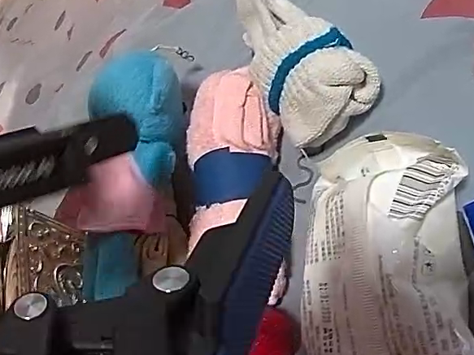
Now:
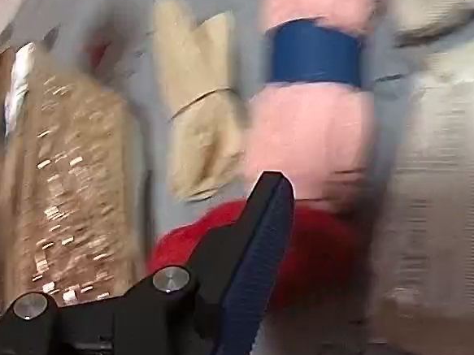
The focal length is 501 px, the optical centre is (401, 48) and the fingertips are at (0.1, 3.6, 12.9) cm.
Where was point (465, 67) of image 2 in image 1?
[346, 168]
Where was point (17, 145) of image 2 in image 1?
[12, 282]
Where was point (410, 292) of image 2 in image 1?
out of view
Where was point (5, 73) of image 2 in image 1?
out of view
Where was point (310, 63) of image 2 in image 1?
[229, 185]
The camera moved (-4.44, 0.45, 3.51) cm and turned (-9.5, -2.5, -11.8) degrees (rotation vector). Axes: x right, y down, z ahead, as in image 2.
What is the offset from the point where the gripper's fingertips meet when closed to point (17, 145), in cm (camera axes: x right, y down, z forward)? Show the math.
Match in image 1: (12, 282)
Lens distortion: too large to triangulate
Estimated depth ≈ 17.0 cm
Right of the camera ≈ -17.0 cm
Down from the camera ≈ 4.3 cm
Offset = (right, down, depth) − fingertips = (-17.0, 4.3, 17.0) − (0.1, 3.6, 12.9) = (-17.1, 0.7, 4.1) cm
Would the fingertips close on that exact spot? no
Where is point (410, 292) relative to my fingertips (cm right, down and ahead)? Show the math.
Match in image 1: out of view, so can't triangulate
Estimated depth ≈ 15.2 cm
Right of the camera ≈ 0.3 cm
Down from the camera ≈ 8.1 cm
Offset = (right, down, depth) − fingertips = (0.3, 8.1, 15.2) − (0.1, 3.6, 12.9) = (0.2, 4.5, 2.3) cm
Would the fingertips close on that exact spot? no
